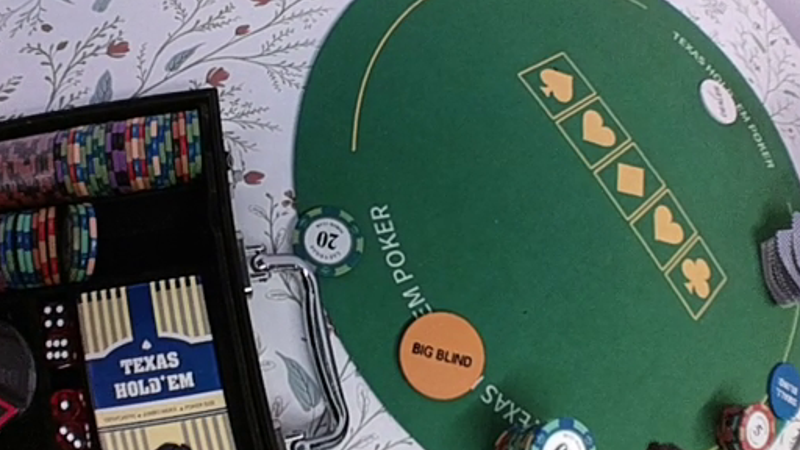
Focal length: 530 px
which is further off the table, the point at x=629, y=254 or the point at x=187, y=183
The point at x=187, y=183 is higher.

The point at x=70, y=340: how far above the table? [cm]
Its height is 1.8cm.

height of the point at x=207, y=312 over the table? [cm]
It's 2.9cm up.

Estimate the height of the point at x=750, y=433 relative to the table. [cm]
It's 3.3cm up.

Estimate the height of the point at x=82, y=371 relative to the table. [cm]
Its height is 2.0cm.

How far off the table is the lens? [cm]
It's 28.5cm up.

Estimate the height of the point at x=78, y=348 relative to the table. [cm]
It's 1.9cm up.

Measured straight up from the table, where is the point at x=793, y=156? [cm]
It's 0.0cm up.

